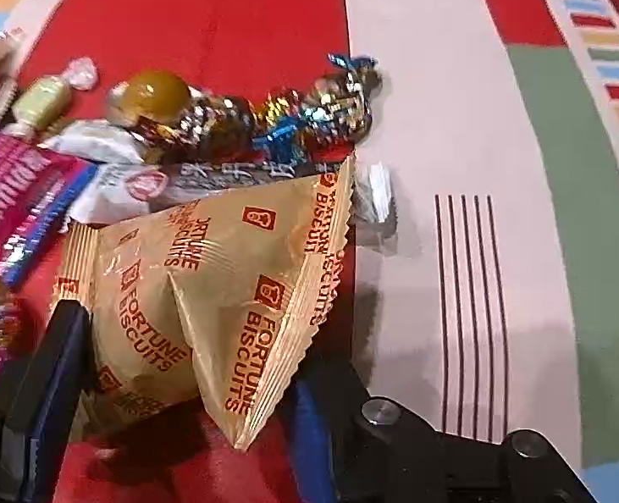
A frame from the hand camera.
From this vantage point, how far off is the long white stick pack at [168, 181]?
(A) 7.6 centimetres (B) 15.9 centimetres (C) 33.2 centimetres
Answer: (B) 15.9 centimetres
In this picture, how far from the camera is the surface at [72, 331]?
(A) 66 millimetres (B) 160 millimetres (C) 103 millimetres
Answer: (C) 103 millimetres
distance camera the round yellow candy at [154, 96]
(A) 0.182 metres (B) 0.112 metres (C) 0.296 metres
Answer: (A) 0.182 metres
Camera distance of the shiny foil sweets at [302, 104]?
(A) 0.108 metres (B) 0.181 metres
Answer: (B) 0.181 metres
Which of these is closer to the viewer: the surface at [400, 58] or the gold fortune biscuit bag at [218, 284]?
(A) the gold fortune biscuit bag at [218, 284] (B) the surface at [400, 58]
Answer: (A) the gold fortune biscuit bag at [218, 284]
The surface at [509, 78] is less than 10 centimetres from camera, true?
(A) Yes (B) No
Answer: (B) No
